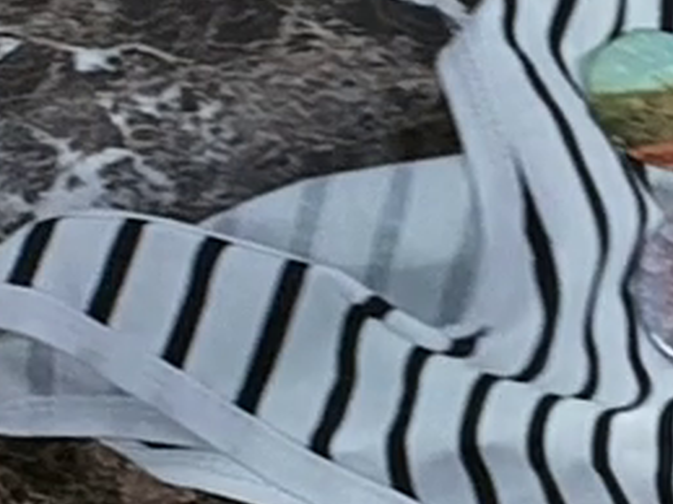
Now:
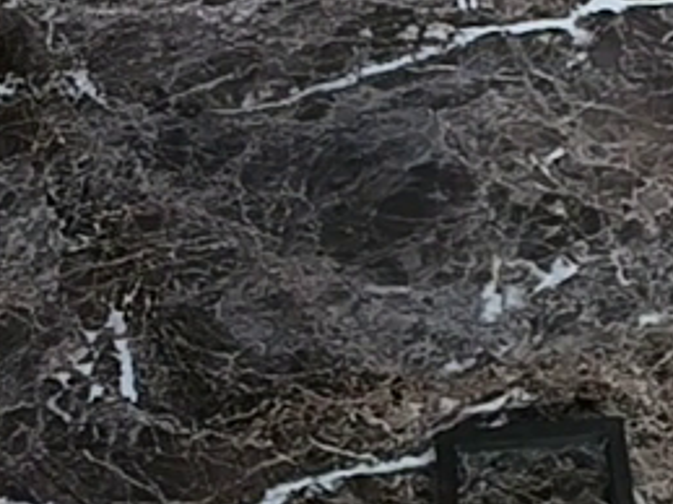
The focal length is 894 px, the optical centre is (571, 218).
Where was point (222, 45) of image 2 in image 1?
out of view
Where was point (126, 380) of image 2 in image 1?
out of view
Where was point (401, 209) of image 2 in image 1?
out of view
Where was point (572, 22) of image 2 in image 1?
out of view
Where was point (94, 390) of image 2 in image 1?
out of view
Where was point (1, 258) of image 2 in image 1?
out of view
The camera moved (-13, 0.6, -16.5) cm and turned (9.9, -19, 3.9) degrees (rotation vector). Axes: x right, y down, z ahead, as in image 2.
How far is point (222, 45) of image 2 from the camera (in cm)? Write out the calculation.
In image 1: out of view, so can't triangulate
Estimated depth ≈ 38.8 cm
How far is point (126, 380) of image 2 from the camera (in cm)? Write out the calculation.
In image 1: out of view, so can't triangulate
Estimated depth ≈ 31.0 cm
